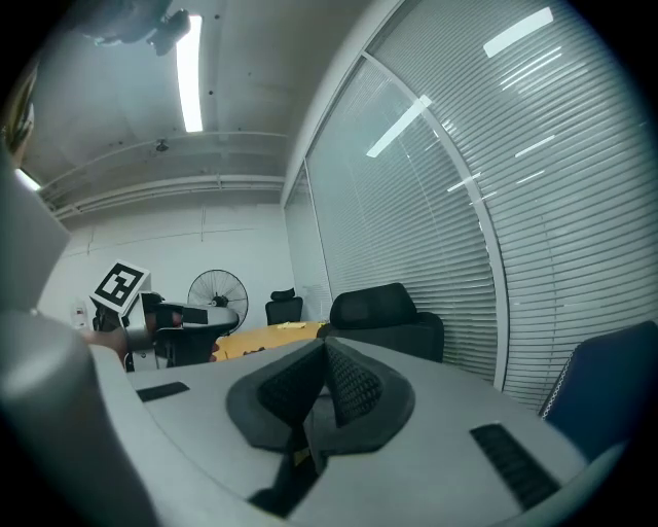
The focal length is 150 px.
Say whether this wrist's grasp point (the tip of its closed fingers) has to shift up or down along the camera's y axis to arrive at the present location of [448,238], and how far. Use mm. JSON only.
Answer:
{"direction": "up", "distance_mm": 128}

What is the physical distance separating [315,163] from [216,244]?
184.7cm

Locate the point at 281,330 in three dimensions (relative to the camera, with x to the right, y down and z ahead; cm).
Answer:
(-39.1, 57.9, 116.0)

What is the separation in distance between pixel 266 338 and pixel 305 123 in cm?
206.0

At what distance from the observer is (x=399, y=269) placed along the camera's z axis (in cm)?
67.9

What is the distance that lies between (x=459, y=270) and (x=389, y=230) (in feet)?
1.169

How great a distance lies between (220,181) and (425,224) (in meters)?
2.477

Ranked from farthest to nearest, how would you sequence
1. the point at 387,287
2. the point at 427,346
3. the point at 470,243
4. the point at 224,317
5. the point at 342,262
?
the point at 342,262, the point at 387,287, the point at 427,346, the point at 470,243, the point at 224,317

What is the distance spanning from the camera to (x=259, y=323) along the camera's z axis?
1.992 m

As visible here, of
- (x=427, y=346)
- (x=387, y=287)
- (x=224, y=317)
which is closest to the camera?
(x=224, y=317)

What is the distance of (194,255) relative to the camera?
186.3 cm

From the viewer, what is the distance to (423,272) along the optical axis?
57.5 centimetres

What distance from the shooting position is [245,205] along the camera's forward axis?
7.670ft

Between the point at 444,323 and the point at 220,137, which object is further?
the point at 220,137

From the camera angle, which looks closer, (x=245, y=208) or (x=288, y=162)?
(x=288, y=162)

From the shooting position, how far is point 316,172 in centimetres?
129.8

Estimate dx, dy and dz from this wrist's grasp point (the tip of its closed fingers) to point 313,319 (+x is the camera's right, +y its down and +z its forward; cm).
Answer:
(-18.3, 63.7, 159.7)

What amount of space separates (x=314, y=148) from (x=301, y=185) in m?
0.445

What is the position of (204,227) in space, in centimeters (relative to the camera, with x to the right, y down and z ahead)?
(-194.1, -48.3, 199.7)

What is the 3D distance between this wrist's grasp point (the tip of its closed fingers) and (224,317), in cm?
15.5

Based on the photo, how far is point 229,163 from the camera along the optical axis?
206.6cm

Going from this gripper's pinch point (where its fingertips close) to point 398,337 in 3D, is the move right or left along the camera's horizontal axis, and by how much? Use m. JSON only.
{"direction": "right", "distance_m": 0.268}

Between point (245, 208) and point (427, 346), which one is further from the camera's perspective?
point (245, 208)

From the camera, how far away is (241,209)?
2293 mm

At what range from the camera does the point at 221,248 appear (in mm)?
2041

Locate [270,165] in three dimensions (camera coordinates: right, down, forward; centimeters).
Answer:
(-101.5, -162.6, 235.6)

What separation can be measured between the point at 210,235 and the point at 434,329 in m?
2.755
